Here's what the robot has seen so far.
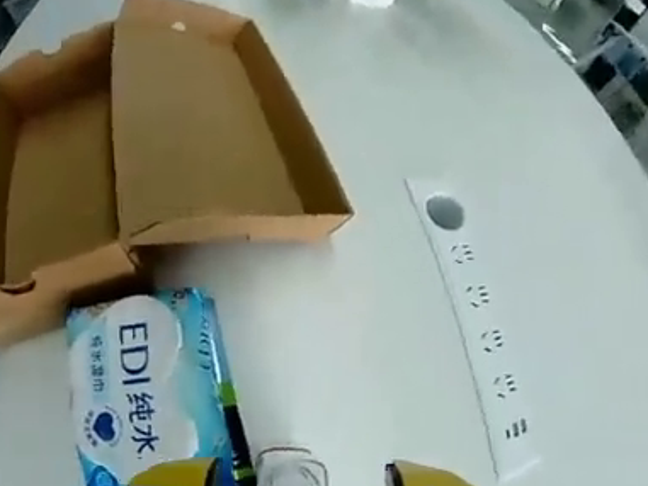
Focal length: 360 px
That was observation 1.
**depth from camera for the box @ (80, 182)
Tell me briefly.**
About 0.282m from the camera.

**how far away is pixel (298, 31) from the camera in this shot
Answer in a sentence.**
It's about 0.447m away.

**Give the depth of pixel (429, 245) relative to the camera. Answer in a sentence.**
That's 0.317m.

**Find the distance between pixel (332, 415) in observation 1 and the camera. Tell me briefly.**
Depth: 0.236m.

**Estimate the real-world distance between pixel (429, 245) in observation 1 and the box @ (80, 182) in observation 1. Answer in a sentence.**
That's roughly 0.331m.

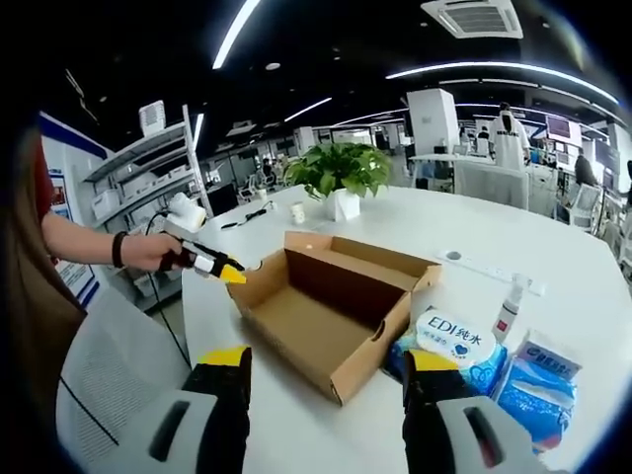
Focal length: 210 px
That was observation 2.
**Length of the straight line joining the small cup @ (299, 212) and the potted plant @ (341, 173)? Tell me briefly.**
Somewhere around 0.254m.

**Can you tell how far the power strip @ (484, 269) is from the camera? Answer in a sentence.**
The power strip @ (484, 269) sits about 0.374m away.

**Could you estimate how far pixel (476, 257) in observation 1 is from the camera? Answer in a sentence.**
I'd estimate 0.321m.

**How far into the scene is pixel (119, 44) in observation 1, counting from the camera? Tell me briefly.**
Looks like 0.260m.

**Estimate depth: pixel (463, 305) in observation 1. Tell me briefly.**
0.296m or so.

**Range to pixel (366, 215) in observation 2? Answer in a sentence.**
Its depth is about 0.795m.

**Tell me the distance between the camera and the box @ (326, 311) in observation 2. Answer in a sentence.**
It's roughly 0.373m from the lens.

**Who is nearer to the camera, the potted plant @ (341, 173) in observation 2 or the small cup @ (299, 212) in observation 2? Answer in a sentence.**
The nearer one is the potted plant.

